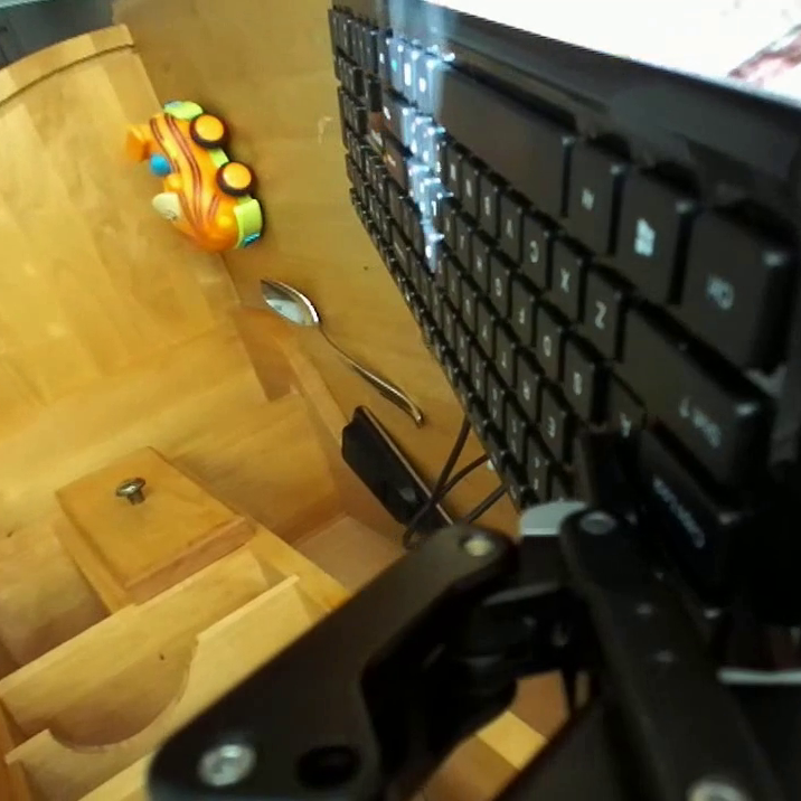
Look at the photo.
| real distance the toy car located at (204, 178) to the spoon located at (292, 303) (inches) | 4.8 |
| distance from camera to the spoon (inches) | 27.8 |
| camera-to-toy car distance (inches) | 26.0 |
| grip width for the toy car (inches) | 3.0 |
